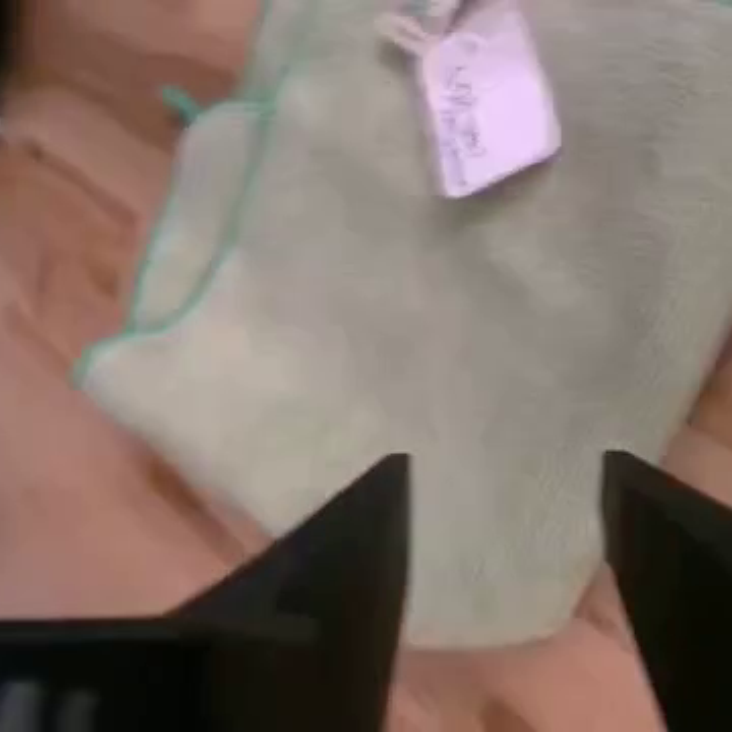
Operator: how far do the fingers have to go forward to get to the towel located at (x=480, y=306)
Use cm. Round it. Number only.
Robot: 10
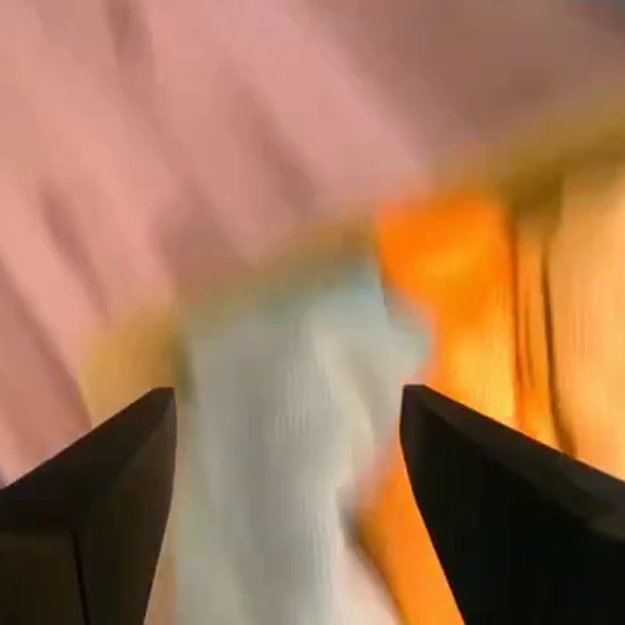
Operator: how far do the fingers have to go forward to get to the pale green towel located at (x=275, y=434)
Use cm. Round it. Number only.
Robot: 15
